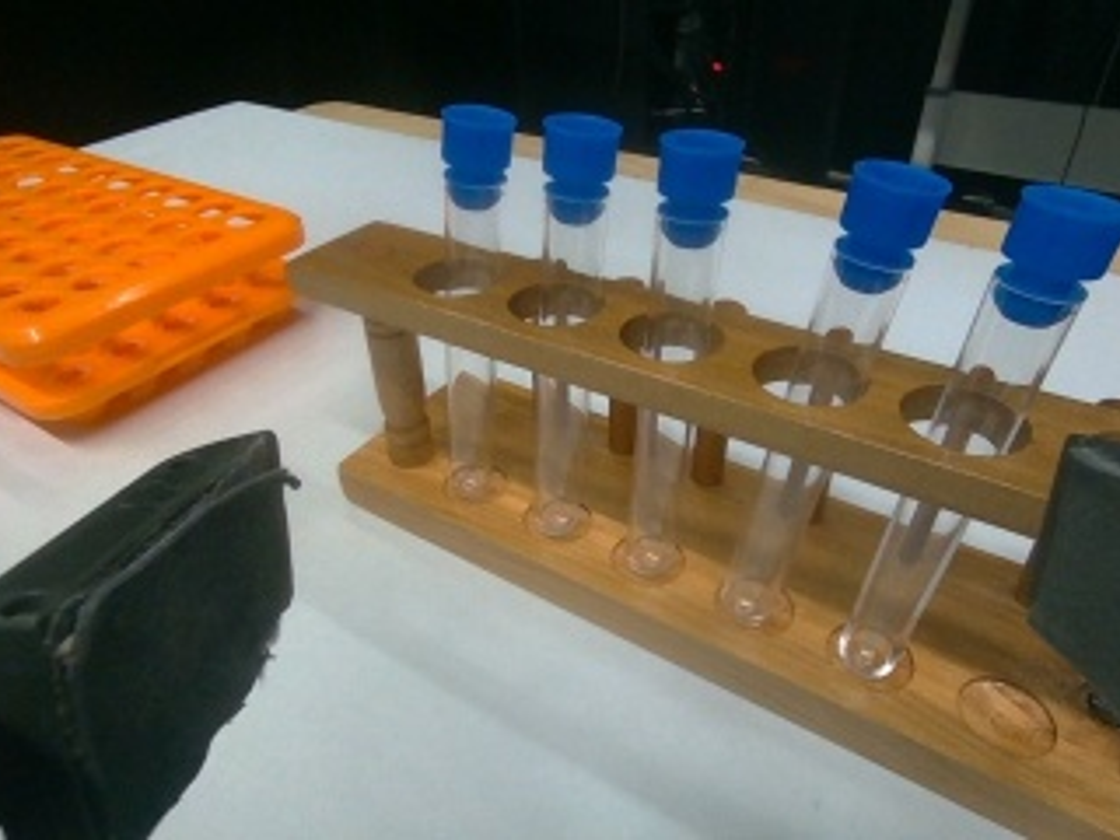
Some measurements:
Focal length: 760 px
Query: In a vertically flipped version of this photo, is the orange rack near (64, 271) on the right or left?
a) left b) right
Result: a
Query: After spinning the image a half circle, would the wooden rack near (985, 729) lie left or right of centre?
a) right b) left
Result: b
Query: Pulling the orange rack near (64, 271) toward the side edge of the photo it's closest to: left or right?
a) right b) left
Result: b
